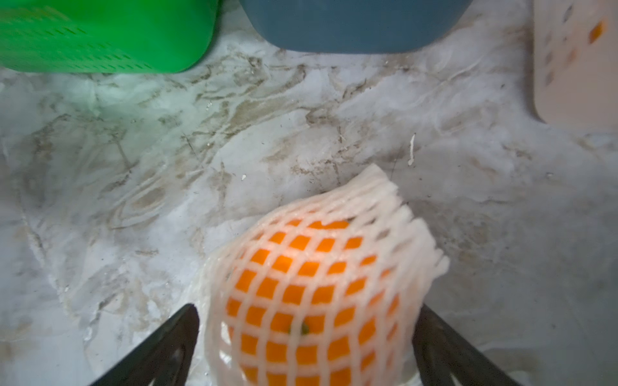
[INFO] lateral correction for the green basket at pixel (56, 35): left
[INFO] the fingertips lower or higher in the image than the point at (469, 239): lower
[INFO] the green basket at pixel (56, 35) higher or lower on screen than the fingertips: higher
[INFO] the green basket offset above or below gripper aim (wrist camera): 11 centimeters up
